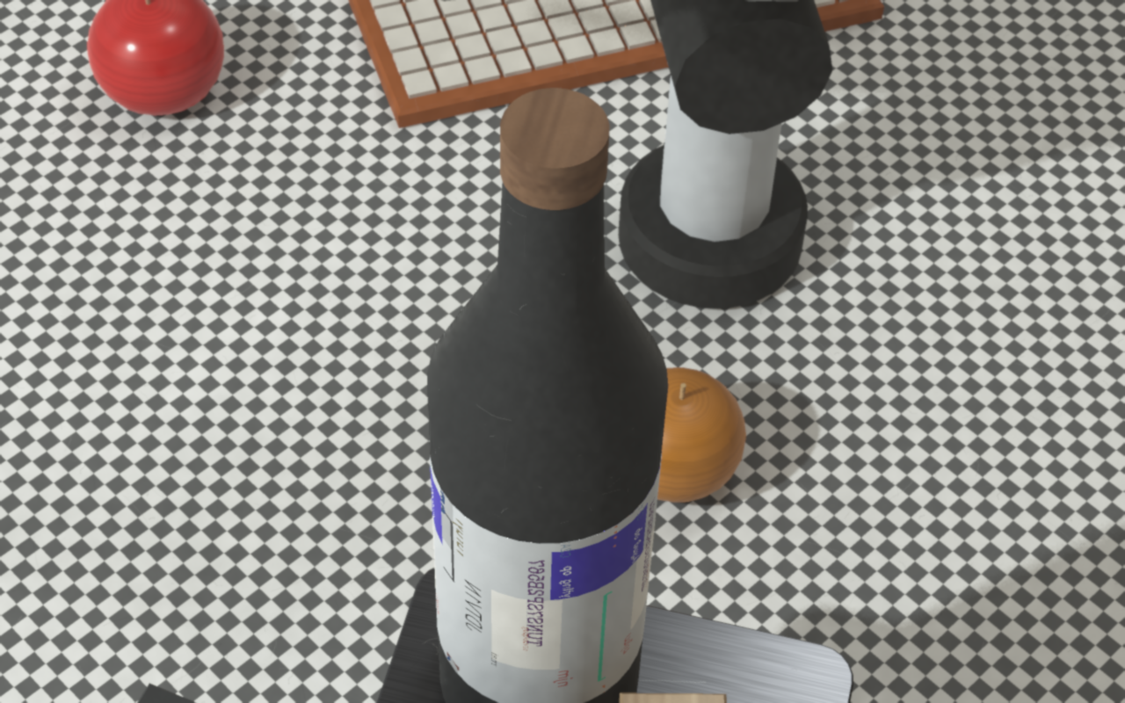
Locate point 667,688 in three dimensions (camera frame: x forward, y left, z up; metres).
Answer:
(0.834, -0.040, -0.128)

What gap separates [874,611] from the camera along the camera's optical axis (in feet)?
3.499

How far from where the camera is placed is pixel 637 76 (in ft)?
4.213

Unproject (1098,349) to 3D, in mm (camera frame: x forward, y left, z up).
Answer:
(1168, -285, 1)

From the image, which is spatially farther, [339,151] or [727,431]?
[339,151]

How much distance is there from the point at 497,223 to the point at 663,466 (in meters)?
0.215

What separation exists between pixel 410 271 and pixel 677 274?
14.6cm

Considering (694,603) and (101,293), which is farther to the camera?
(101,293)

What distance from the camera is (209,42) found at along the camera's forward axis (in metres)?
1.222

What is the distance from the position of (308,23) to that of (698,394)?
0.388 metres

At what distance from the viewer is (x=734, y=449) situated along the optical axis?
3.511 feet

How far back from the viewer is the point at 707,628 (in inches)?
33.46

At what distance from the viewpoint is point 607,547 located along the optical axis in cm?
70.8

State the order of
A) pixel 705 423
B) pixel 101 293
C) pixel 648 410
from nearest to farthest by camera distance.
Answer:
pixel 648 410, pixel 705 423, pixel 101 293

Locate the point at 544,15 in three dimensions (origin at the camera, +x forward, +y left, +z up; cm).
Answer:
(129.4, 1.1, 19.8)

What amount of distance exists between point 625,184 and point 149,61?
0.270m

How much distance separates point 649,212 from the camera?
1.174 meters

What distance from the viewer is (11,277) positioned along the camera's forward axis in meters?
1.182

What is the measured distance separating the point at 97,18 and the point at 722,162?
0.368 meters

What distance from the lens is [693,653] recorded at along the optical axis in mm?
843

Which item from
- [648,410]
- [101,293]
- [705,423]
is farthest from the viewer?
[101,293]

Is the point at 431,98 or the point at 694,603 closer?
the point at 694,603

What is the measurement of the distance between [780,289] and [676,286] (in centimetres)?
6.1
